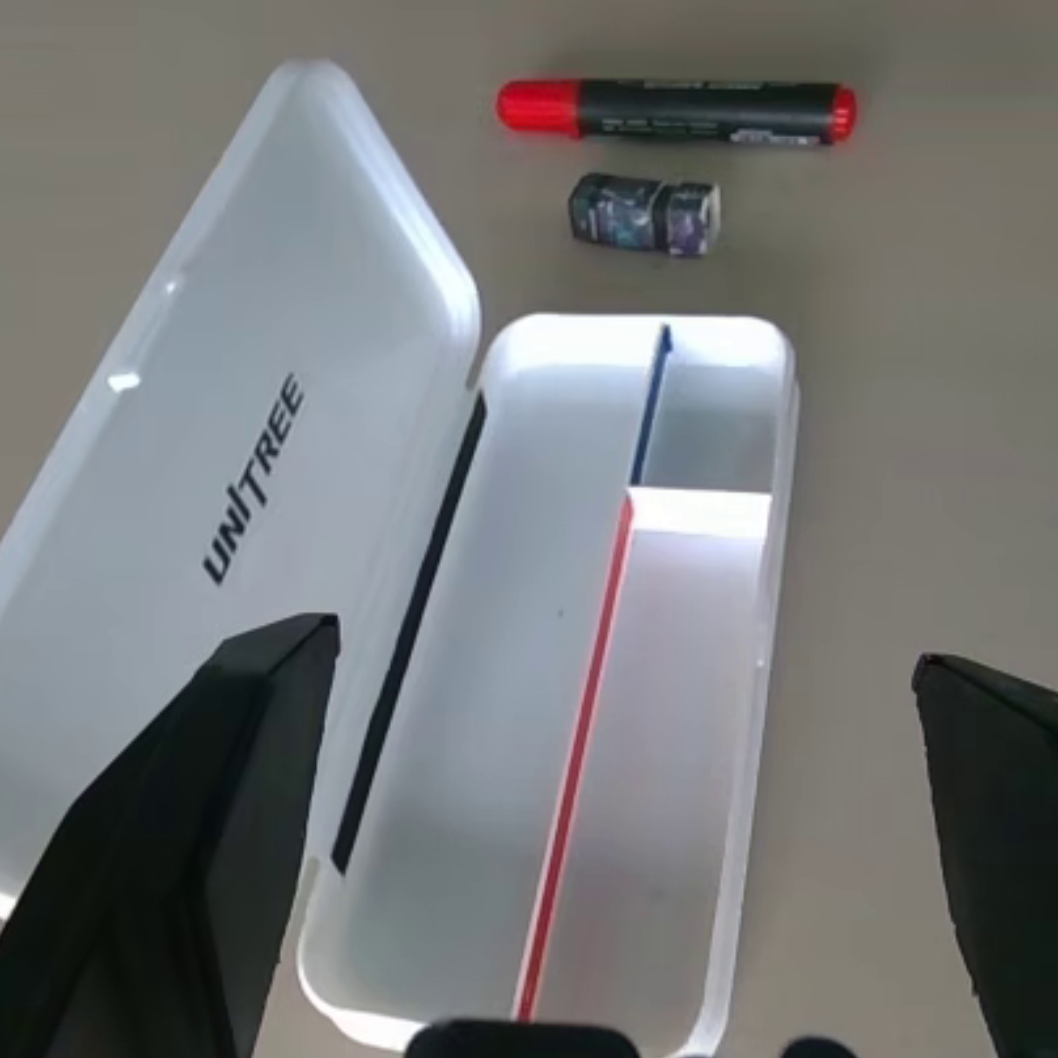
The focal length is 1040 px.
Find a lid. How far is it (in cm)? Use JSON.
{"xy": [247, 470], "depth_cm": 21.6}
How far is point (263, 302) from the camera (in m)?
0.220
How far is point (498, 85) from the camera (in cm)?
40.7
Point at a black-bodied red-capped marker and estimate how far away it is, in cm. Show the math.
Pixel: (561, 106)
Endpoints: (498, 103), (854, 116)
Apparent size = √((854 − 498)² + (116 − 103)²) = 356 px
Actual size ≈ 12.3 cm
Distance = focal length × actual size / apparent size = 1040 × 12.3 / 356 = 35.9 cm
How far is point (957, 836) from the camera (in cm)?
10.5
